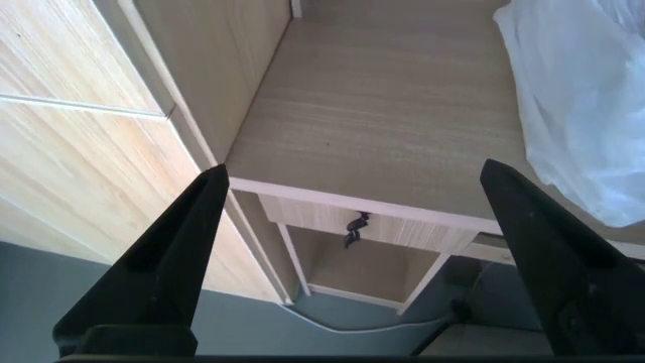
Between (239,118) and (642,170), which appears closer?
(642,170)

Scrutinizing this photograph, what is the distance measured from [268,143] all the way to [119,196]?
231mm

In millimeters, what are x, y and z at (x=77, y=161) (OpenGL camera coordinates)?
(-291, 28, -384)

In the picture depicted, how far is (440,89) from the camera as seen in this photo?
1.415ft

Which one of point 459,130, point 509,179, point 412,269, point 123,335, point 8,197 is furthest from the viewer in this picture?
point 412,269

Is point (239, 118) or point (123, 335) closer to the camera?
point (123, 335)

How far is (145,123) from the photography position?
295 mm

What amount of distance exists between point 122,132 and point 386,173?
27.5cm

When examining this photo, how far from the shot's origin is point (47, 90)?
0.921 feet

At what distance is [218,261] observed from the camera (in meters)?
0.642

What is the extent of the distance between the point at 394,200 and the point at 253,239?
0.921 feet

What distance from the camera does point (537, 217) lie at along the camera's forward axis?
9.3 centimetres

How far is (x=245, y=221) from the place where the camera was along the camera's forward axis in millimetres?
486

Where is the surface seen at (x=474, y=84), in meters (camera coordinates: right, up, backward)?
(0.203, 0.136, -0.435)

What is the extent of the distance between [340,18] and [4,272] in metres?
1.349

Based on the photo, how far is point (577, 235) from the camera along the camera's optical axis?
8.5 cm

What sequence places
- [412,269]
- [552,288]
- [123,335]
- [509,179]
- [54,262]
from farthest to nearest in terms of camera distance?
[54,262] → [412,269] → [509,179] → [552,288] → [123,335]

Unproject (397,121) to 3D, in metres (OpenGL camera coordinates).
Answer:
(0.093, 0.080, -0.407)

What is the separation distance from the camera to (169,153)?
333mm

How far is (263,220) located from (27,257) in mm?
1094

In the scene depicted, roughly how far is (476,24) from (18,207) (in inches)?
32.75

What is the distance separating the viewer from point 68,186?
451mm

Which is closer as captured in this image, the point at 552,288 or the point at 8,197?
the point at 552,288
